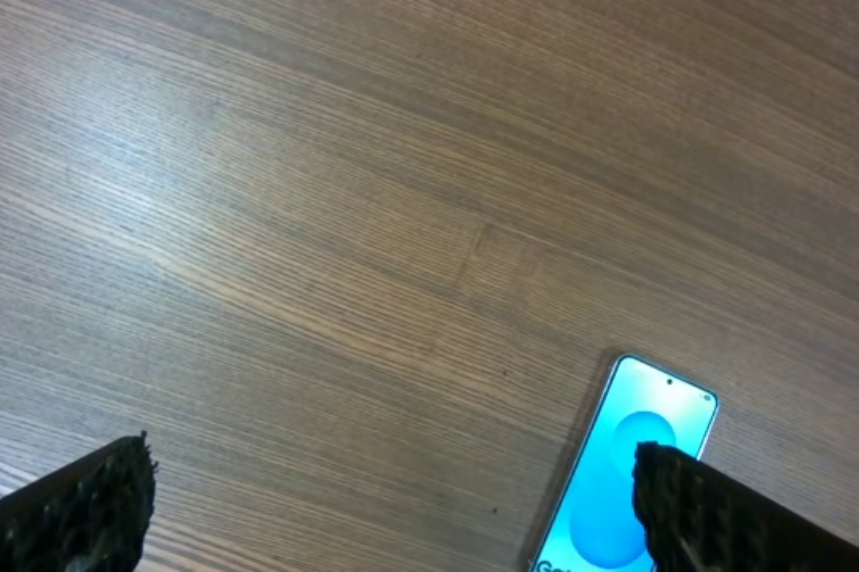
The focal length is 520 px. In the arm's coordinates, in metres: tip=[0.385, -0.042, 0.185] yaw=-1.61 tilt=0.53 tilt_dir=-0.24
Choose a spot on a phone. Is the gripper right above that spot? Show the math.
Phone: pixel (654, 407)
Spot straight below the gripper: (360, 367)
Error right in the picture ≈ 0.174 m
Error up in the picture ≈ -0.023 m
Picture right, in the arm's axes = (cos(yaw), sin(yaw)) = (cos(-1.61), sin(-1.61)) = (-0.039, -0.999)
Picture up, in the arm's axes = (-sin(yaw), cos(yaw)) = (0.999, -0.039)
Move = error right * picture right + error up * picture up = 0.174 * (-0.039, -0.999) + (-0.023) * (0.999, -0.039) = (-0.030, -0.173) m
New position = tip + move = (0.385, -0.042) + (-0.030, -0.173) = (0.355, -0.215) m
Distance to move = sqrt((-0.030)^2 + (-0.173)^2) = 0.176 m
Lined up (within 0.02 m)? 0.176 >= 0.02, so no
